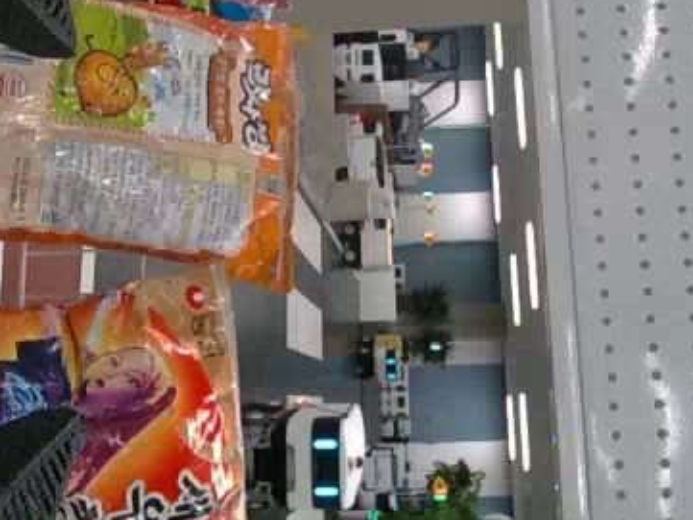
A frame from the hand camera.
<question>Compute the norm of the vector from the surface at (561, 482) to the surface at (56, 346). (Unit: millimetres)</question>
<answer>~274 mm</answer>
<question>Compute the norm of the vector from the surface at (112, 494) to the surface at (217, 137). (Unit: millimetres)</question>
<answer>~196 mm</answer>
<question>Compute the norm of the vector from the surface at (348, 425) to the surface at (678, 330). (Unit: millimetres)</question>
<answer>~4134 mm</answer>
